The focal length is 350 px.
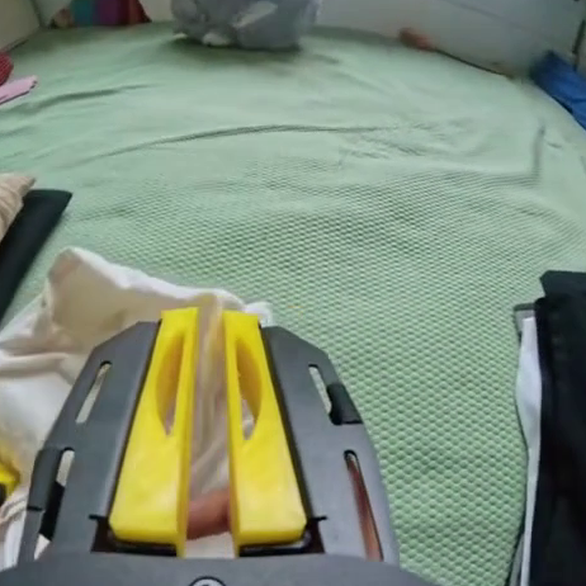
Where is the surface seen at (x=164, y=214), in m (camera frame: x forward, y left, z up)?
(0.442, 0.167, 0.106)

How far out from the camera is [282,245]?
428mm

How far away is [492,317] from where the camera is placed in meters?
0.40

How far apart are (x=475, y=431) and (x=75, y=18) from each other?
205.8 cm

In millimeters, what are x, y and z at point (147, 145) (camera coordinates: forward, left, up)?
(552, 240, 262)

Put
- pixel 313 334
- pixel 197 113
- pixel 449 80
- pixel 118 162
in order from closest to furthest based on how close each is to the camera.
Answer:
pixel 313 334, pixel 118 162, pixel 197 113, pixel 449 80

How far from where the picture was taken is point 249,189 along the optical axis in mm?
492

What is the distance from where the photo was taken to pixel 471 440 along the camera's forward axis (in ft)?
0.99

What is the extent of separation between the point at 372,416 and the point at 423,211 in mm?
318

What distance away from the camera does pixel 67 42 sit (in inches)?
43.12

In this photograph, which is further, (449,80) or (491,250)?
(449,80)

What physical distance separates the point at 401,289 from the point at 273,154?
1.011 feet

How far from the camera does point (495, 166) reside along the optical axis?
25.19 inches

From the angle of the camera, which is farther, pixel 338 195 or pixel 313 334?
pixel 338 195

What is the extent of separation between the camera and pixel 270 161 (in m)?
0.55

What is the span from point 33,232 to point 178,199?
7.86 inches

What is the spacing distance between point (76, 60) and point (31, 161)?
75.3cm

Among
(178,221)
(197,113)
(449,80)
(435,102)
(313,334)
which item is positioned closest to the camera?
(313,334)

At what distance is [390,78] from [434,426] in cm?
97.9

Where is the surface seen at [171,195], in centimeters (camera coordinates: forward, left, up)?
(46.7, 16.5, 13.9)

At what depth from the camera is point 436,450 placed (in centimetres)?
29.6

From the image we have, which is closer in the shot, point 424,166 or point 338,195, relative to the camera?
point 338,195

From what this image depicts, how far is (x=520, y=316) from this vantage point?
15.26 inches
